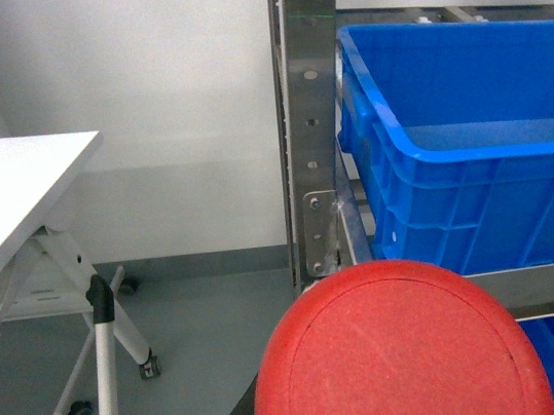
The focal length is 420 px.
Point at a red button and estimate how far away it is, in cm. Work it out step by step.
Pixel: (407, 368)
Endpoints: (264, 354), (537, 354)
Span in pixels = 537 − 264 = 273 px
Physical span ≈ 4.6 cm
Distance = focal length × physical span / span in pixels = 420 × 4.6 / 273 = 7.1 cm
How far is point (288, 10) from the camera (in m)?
0.375
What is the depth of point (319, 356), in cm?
6.7
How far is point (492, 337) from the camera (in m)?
0.068
